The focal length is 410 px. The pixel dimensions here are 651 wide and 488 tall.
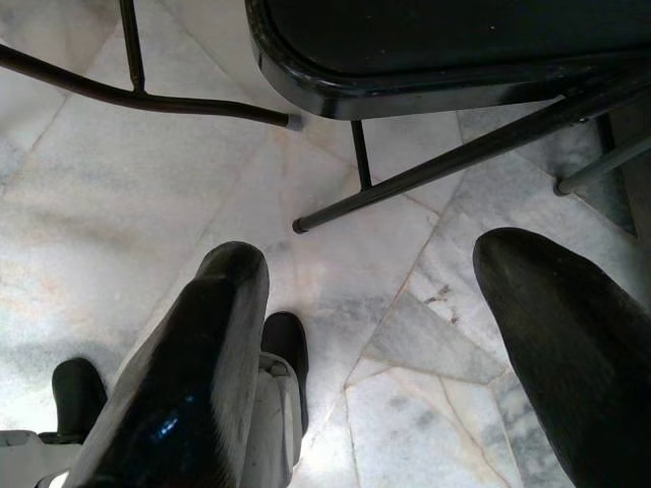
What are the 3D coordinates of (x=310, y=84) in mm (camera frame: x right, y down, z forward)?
(-10, -98, 265)

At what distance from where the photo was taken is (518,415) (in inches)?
24.26

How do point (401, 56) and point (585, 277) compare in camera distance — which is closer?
point (585, 277)

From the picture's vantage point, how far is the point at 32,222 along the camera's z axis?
26.54 inches

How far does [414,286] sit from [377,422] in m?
0.214

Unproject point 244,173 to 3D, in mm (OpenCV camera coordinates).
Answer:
(-134, -104, 669)

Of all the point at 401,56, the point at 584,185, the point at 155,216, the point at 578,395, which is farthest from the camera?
the point at 155,216

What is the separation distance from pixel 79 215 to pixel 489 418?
0.725 metres

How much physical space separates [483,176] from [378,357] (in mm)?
332

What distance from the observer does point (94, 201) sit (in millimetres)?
672

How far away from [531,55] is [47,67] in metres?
0.488

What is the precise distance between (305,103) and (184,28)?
537 mm

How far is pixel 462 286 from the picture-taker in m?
0.638

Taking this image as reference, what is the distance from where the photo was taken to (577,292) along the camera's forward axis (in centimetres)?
7.0

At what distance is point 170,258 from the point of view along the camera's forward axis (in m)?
0.657

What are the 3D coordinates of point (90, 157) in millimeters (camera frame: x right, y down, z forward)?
(-396, -134, 681)

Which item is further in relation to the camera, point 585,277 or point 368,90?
point 368,90

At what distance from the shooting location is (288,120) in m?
0.636

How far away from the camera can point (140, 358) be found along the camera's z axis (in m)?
0.064

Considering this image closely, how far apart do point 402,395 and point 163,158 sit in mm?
539

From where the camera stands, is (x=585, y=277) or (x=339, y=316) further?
(x=339, y=316)

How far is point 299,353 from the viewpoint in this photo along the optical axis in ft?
1.969

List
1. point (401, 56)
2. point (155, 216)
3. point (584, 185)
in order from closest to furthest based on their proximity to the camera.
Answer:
1. point (401, 56)
2. point (584, 185)
3. point (155, 216)
